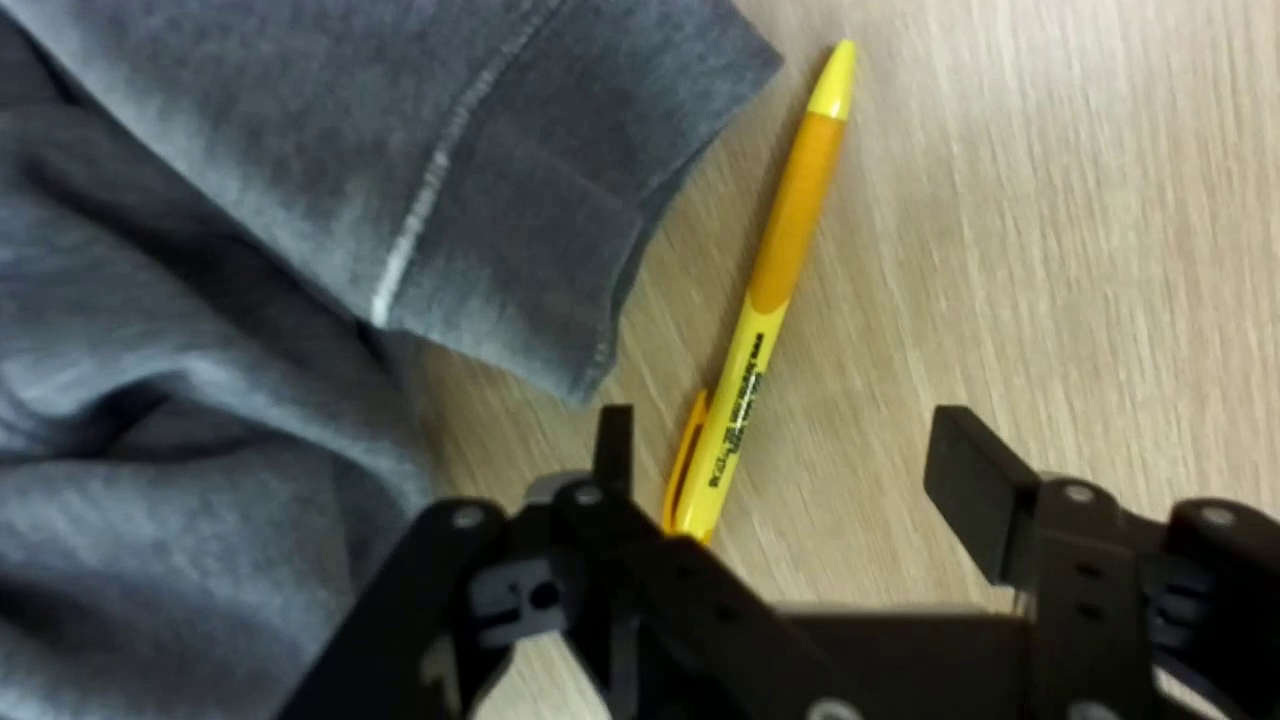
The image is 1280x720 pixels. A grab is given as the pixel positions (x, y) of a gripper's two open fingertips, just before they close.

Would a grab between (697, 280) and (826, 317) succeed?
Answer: Yes

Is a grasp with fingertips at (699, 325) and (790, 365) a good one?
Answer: Yes

